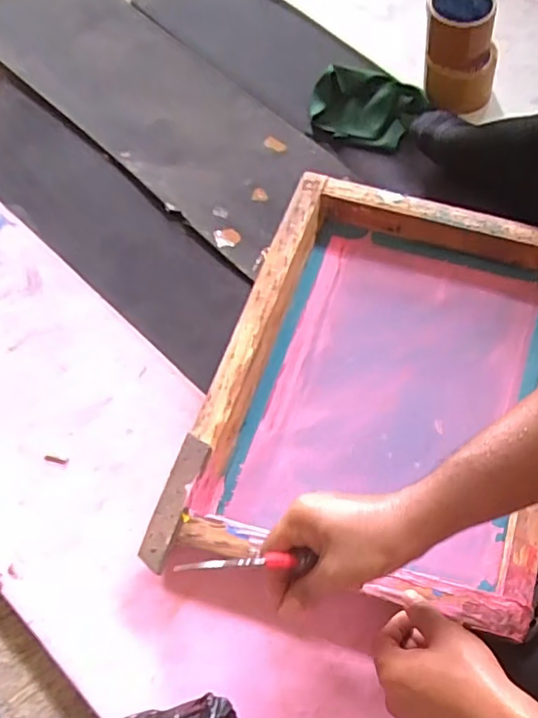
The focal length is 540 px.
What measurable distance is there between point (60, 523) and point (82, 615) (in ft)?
0.312

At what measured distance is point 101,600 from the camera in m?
0.507

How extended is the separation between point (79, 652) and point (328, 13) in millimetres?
909

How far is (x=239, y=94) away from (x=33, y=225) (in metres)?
0.313

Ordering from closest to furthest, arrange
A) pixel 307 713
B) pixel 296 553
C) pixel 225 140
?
pixel 296 553 → pixel 307 713 → pixel 225 140

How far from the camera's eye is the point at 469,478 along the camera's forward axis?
0.338 meters

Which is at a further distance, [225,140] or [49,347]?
[225,140]

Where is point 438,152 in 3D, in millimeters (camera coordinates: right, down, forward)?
(219, -234, 721)

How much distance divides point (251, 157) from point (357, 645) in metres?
0.598

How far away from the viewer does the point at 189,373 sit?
642mm

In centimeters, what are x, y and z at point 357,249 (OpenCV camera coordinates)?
(11.5, -11.2, 67.9)

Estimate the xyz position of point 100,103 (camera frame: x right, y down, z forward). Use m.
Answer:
(-0.184, -0.284, 0.855)

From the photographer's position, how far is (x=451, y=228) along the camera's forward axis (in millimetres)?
645

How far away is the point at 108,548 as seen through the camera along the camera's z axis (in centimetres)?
53.4

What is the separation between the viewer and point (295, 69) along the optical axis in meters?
0.909

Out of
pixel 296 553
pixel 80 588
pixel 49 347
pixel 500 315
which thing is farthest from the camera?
pixel 49 347

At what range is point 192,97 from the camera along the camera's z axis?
0.852m

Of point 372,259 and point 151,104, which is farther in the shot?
point 151,104

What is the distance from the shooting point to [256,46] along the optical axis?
0.944 m

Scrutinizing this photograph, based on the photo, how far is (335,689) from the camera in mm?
422

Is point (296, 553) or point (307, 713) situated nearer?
point (296, 553)

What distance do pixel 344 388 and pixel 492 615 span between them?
0.927 ft

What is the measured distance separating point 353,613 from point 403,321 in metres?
0.329
